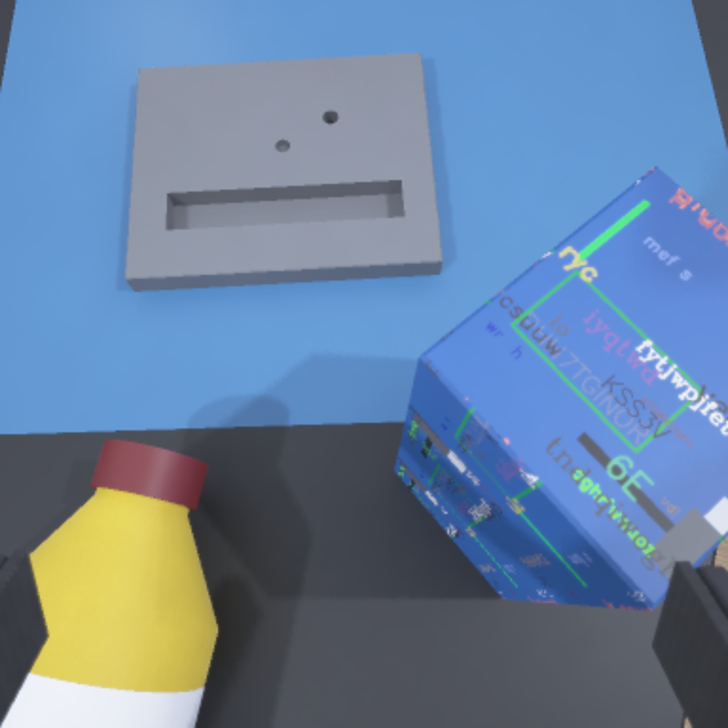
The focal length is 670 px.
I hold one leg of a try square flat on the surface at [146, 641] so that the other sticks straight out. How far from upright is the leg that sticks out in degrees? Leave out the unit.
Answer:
39
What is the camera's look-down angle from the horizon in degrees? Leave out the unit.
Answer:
71
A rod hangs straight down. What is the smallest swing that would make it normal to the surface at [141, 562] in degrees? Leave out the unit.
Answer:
42
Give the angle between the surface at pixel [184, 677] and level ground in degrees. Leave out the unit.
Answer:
68
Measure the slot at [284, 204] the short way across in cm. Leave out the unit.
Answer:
1.5
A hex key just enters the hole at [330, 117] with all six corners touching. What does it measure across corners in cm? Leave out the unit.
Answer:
0.6
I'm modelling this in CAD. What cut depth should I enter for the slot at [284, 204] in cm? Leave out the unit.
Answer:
0.9
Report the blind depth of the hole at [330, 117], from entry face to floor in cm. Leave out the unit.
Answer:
0.6
